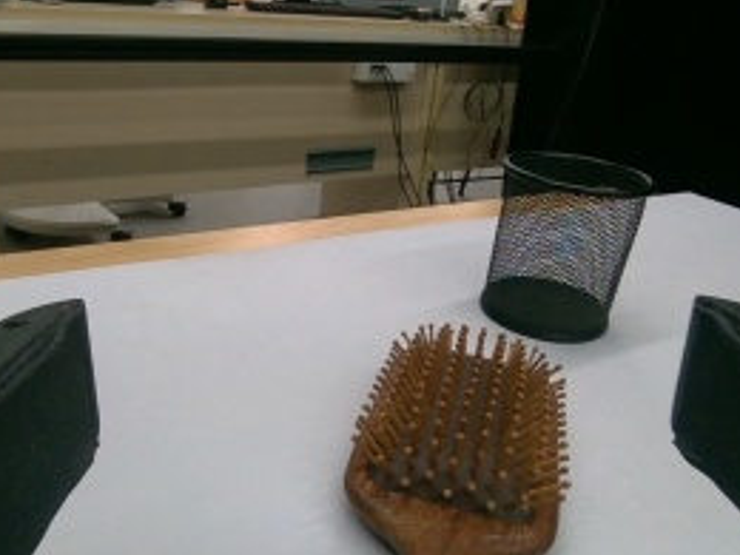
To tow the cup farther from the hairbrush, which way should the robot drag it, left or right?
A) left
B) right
B)
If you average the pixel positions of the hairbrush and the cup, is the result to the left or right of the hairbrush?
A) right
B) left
A)
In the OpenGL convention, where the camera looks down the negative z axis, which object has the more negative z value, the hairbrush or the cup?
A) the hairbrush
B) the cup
B)
